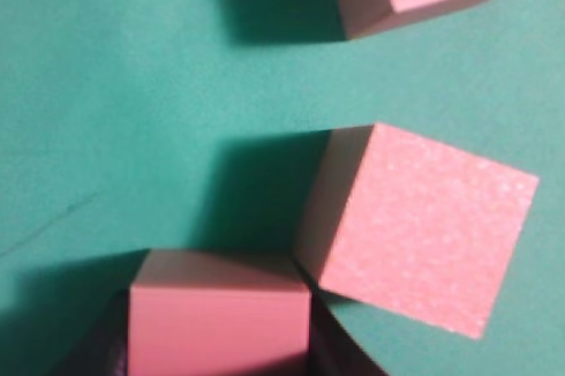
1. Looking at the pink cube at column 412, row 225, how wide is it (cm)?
Edge to edge, the pink cube at column 412, row 225 spans 3.9 cm.
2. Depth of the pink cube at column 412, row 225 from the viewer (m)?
In camera coordinates, the pink cube at column 412, row 225 has a depth of 0.097 m.
